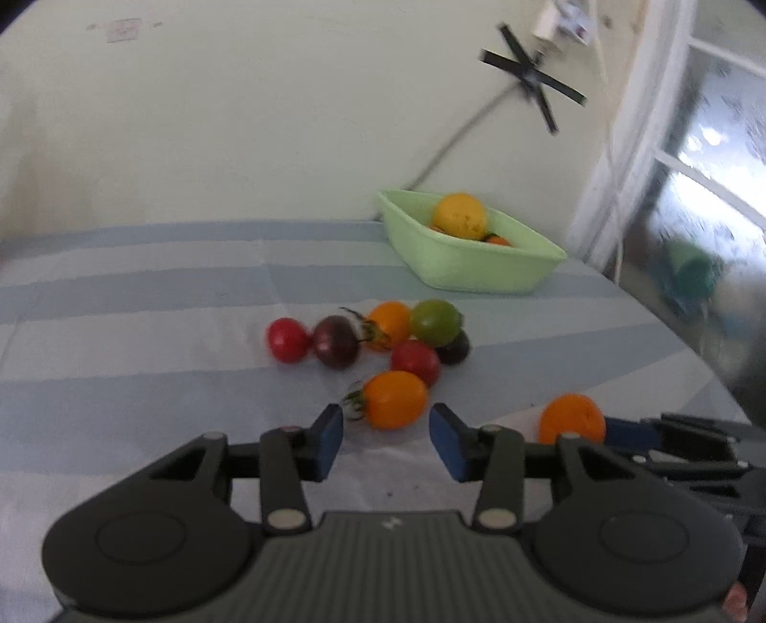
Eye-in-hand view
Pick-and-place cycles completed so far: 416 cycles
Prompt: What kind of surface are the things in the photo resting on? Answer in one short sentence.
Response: They are resting on a flat surface with wide grey and white stripes.

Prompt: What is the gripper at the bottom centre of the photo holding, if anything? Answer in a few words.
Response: Nothing clearly; its jaws are open

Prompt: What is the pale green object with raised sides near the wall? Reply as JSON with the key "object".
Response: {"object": "basin"}

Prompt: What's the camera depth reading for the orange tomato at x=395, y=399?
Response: I'd estimate 6.3 inches.

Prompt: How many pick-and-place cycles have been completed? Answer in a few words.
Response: 416 cycles

